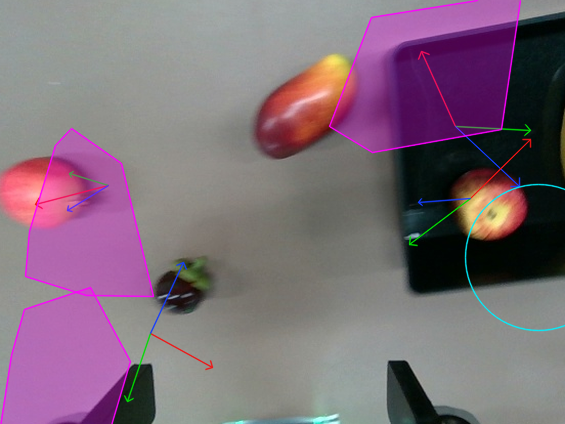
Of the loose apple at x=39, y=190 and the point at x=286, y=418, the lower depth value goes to the loose apple at x=39, y=190.
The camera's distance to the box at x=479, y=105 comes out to forty-one centimetres.
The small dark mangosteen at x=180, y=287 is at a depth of forty-eight centimetres.
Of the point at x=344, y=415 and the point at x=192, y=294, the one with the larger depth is the point at x=344, y=415.
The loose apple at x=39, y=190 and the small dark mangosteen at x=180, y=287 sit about eighteen centimetres from each other.
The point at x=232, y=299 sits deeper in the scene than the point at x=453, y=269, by thirteen centimetres.
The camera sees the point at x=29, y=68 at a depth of forty-three centimetres.
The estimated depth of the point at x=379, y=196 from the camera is forty-six centimetres.
